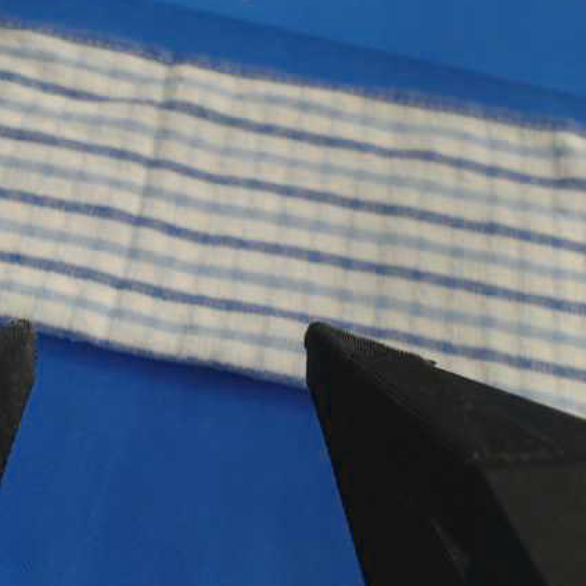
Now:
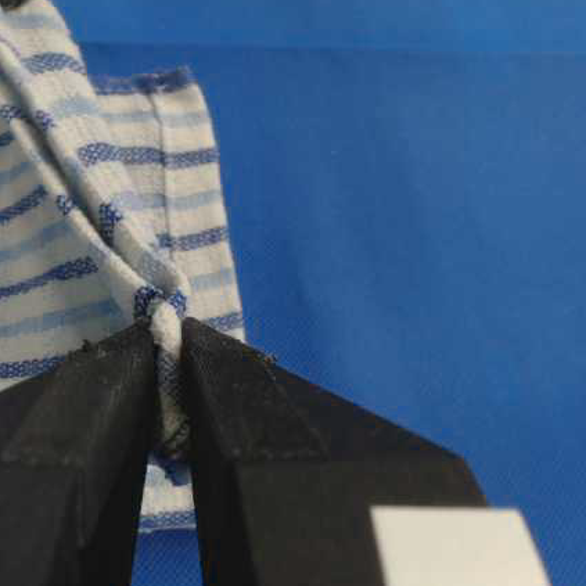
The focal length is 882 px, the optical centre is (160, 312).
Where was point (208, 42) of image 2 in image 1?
out of view
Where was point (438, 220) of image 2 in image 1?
out of view
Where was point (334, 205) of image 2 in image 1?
out of view
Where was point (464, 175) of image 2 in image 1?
out of view
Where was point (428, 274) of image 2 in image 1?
out of view
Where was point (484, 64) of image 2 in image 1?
out of view
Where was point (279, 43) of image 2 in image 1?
out of view
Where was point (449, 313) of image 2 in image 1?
out of view
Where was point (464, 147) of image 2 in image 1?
out of view
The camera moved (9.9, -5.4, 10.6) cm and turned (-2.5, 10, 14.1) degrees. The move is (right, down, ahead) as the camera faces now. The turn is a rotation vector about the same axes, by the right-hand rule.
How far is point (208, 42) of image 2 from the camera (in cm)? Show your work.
Same point in image 1: out of view, so can't triangulate
Estimated depth ≈ 29.2 cm
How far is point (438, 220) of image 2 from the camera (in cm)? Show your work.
Same point in image 1: out of view, so can't triangulate
Estimated depth ≈ 27.4 cm
